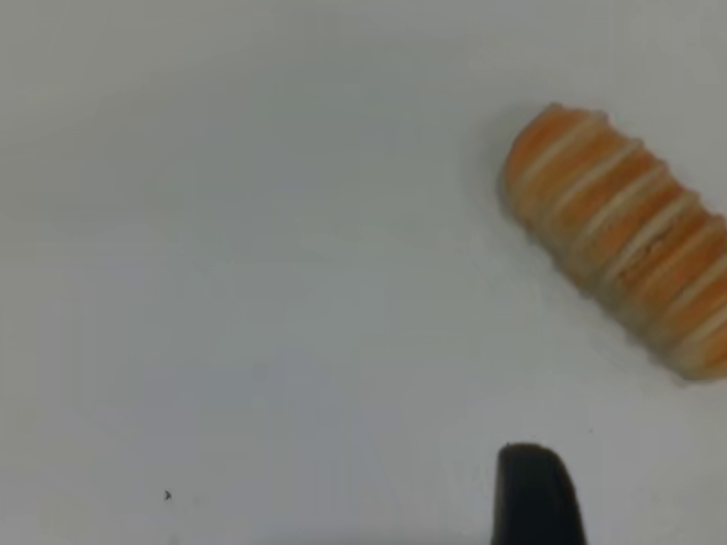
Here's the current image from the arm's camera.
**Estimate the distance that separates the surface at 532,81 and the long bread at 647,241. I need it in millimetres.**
118 mm.

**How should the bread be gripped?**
Grip it gently across its narrow width so it isn't squashed.

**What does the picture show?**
It shows a ridged, golden-brown piece of bread at the right edge of a mostly empty white surface, with a dark, blurry gripper finger poking in from the bottom.

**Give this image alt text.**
A golden-brown ridged bread roll on a plain white surface, with a dark gripper tip at the bottom edge.

